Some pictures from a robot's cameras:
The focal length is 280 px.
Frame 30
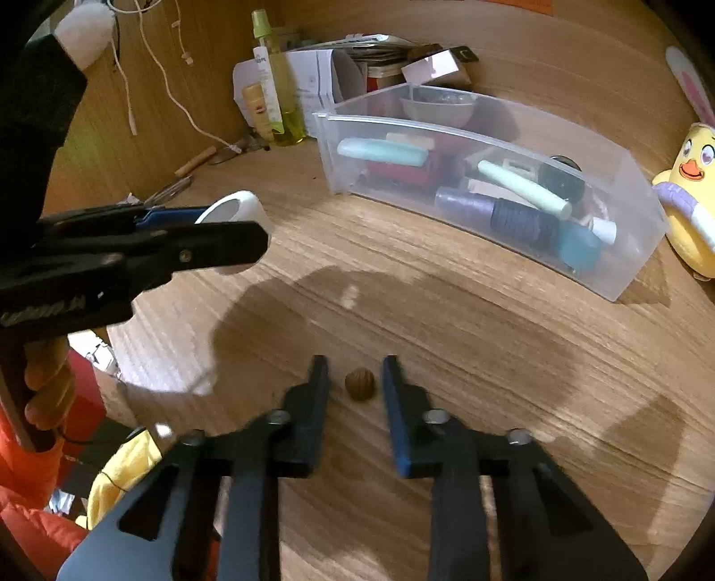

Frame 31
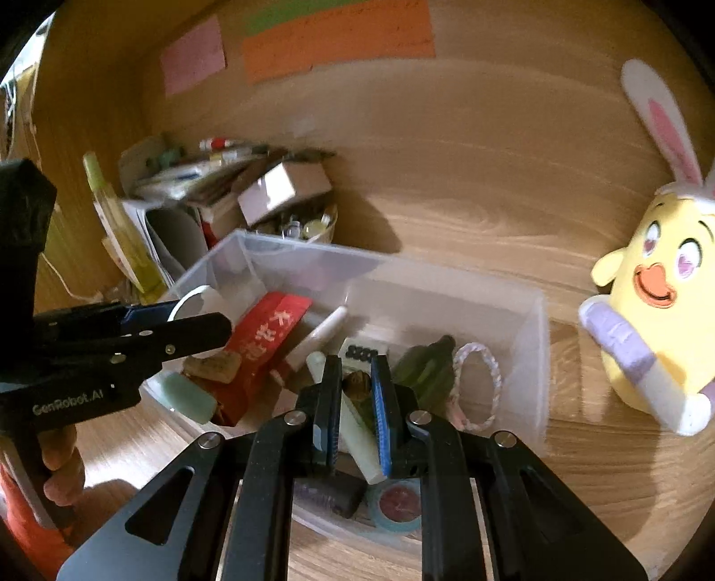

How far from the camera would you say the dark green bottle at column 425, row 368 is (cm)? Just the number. 16.8
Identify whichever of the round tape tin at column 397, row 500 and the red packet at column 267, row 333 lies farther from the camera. red packet
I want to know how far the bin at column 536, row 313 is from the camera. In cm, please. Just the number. 14.0
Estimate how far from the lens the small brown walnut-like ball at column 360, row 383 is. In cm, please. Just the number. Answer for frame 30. 12.4
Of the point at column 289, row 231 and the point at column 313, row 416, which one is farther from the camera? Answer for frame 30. point at column 289, row 231
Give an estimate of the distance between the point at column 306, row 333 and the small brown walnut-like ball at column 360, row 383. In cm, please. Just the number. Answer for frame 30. 4.3
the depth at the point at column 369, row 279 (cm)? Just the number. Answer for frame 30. 16.7
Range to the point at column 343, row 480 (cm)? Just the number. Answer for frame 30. 9.8
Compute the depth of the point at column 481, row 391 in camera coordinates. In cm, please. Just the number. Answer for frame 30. 11.4
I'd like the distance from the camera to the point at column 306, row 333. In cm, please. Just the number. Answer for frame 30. 14.8
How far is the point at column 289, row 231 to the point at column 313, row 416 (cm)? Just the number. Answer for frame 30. 16.2
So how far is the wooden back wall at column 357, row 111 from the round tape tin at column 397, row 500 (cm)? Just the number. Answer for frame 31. 30.6
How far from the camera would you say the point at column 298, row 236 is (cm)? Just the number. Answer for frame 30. 20.3
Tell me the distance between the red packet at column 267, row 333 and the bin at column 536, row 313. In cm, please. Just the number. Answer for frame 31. 19.4
